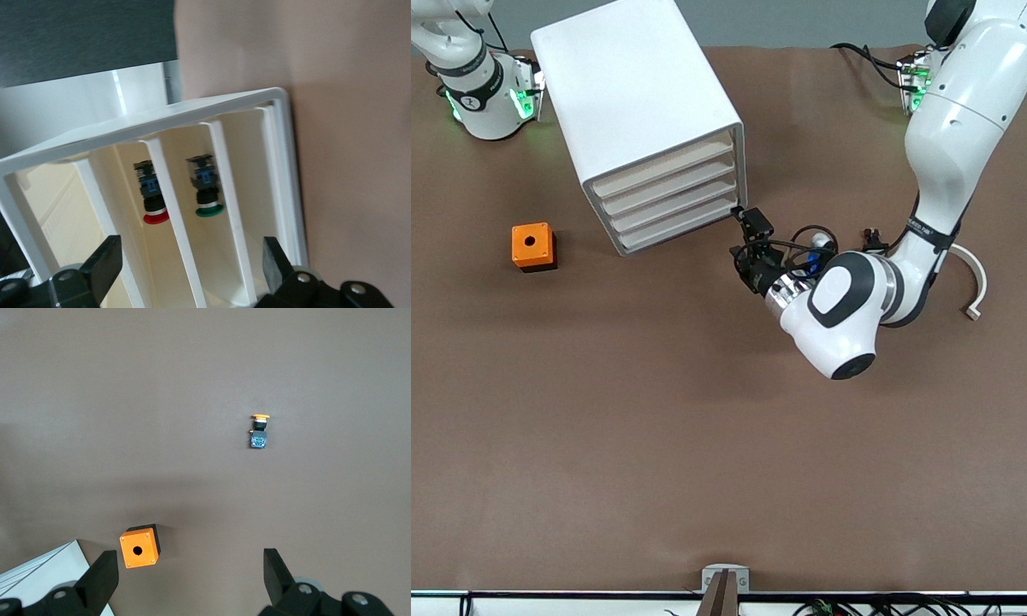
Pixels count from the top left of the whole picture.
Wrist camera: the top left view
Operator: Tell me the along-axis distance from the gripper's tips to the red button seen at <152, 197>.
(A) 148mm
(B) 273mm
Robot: A
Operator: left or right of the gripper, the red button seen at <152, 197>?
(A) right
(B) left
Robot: B
